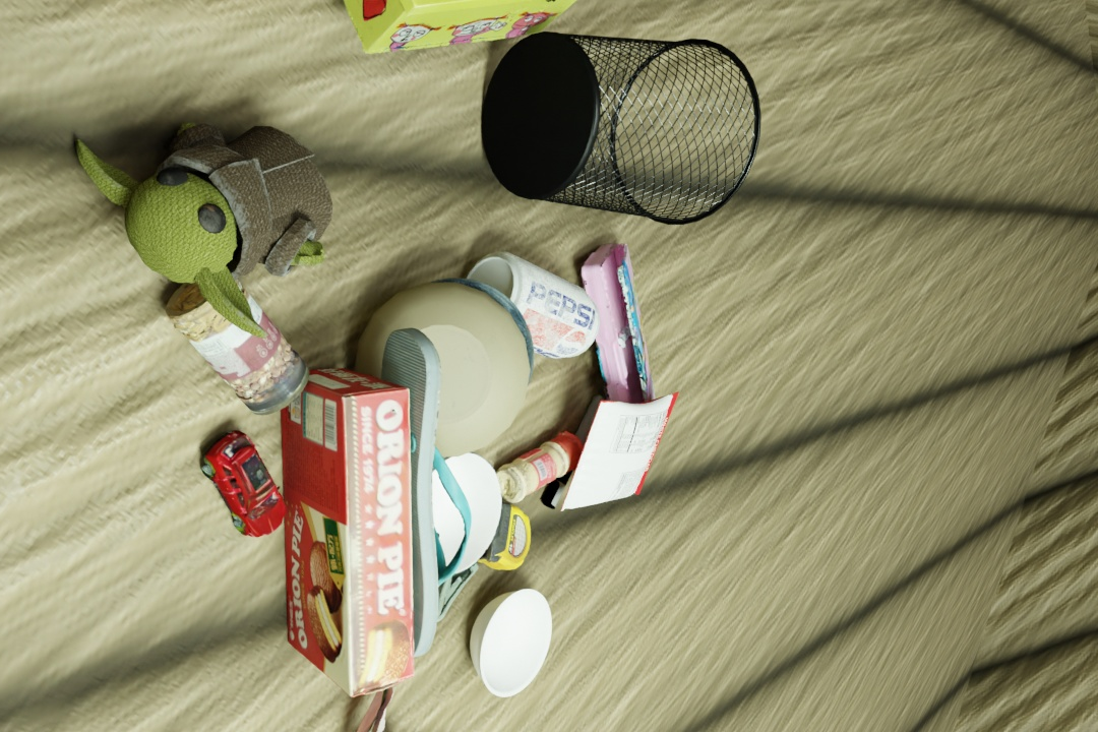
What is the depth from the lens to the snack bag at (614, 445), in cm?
100.2
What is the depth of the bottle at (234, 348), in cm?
69.0
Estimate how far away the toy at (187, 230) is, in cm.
64.0
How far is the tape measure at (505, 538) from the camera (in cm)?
93.8
